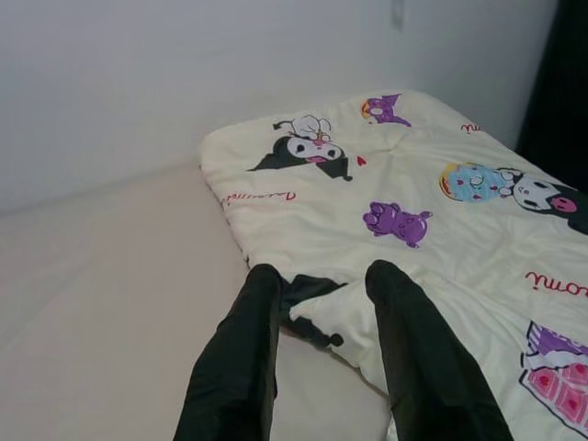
The 3D distance between the quilt at pixel <386, 185> and pixel <520, 191> comes to 23.0 centimeters.
Pixel <520, 191> has a depth from the camera of 65.1 centimeters.
The photo places the quilt at pixel <386, 185> at a depth of 69.1 centimeters.
Of pixel <163, 123> and pixel <535, 370>, the more remote from the camera is pixel <163, 123>.
The 3D distance between pixel <163, 123> and pixel <469, 141> comes to 66.7 centimeters.
